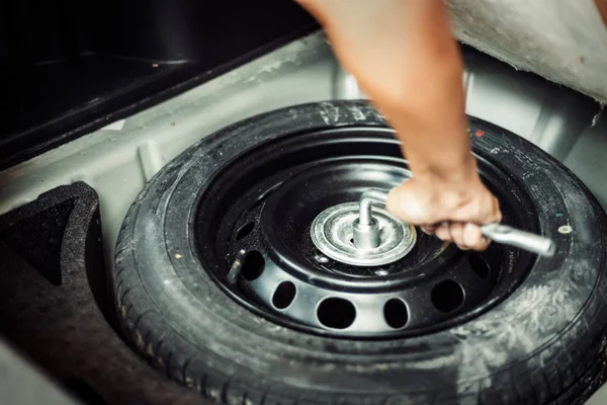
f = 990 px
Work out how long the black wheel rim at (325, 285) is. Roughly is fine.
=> approximately 15 inches
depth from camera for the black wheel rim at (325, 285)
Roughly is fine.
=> approximately 42 inches
